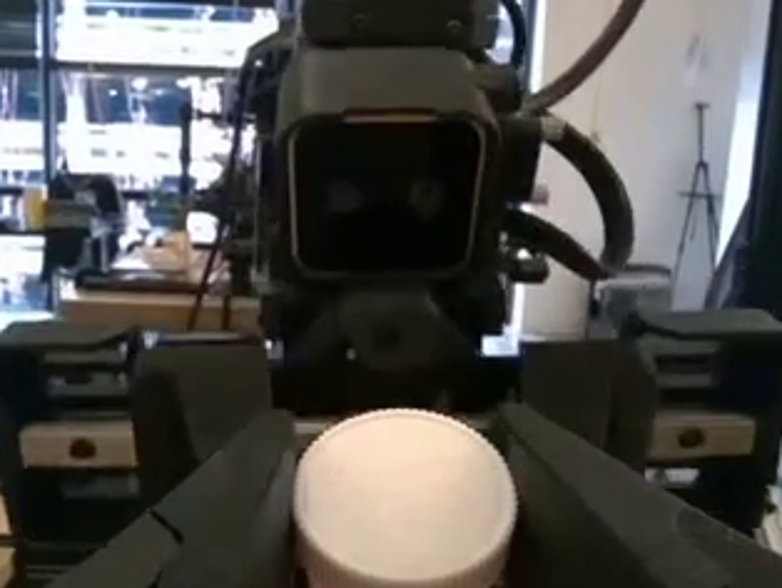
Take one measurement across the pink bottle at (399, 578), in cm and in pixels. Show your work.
Real size ≈ 2.0 cm
Opposite edges: (310, 578), (494, 578)
Apparent size = 494 - 310 = 184 px
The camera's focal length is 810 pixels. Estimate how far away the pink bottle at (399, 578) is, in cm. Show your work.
Distance from the camera = focal length * real size / apparent size = 810 * 2.0 / 184 = 8.8 cm
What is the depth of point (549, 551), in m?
0.080
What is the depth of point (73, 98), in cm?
421.6
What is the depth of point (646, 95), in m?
4.272
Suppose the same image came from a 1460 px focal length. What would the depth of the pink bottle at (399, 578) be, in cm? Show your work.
Distance from the camera = focal length * real size / apparent size = 1460 * 2.0 / 184 = 15.9 cm
